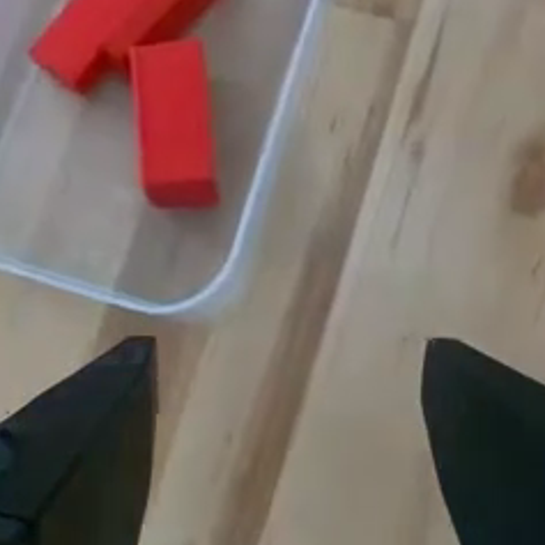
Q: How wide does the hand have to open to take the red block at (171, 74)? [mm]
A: 28 millimetres or so.
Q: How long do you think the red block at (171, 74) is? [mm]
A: Estimated 67 millimetres.
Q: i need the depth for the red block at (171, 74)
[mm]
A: It's 301 millimetres away.
